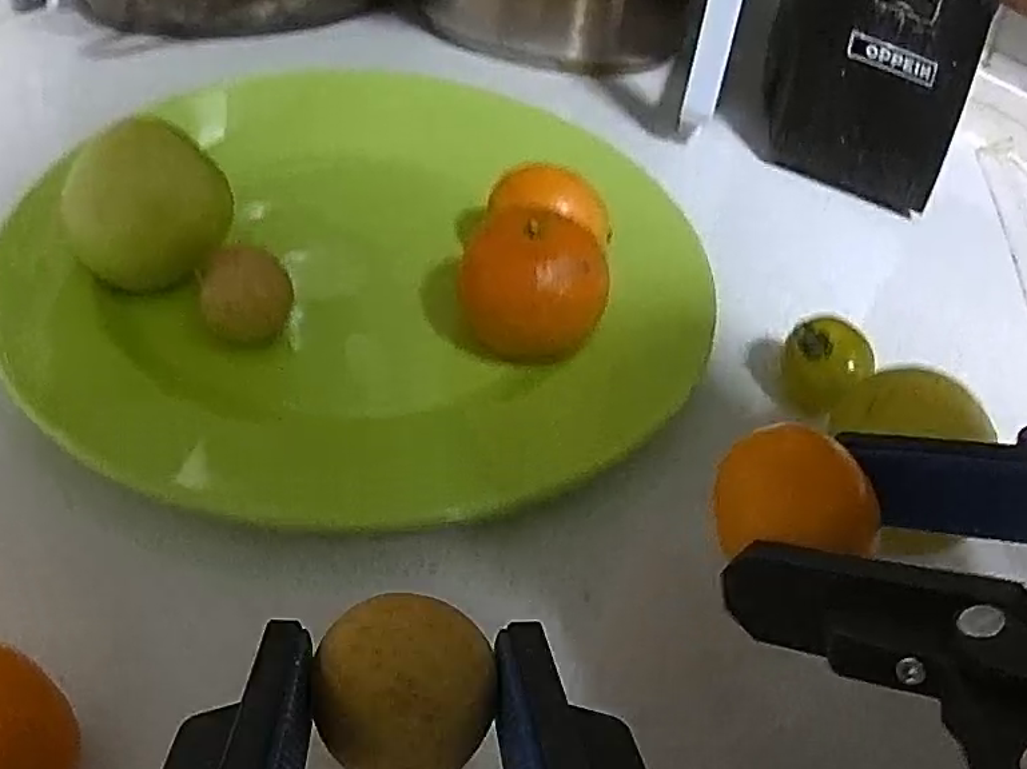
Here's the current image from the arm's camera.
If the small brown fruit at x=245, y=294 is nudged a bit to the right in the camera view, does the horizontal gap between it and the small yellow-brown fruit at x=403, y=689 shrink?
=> Yes
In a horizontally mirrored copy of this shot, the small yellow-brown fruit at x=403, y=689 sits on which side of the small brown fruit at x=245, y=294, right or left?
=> Left
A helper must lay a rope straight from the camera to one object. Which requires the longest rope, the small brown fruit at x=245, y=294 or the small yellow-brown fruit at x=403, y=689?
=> The small brown fruit
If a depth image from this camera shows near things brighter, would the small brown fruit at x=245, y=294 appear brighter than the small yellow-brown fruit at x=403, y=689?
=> No
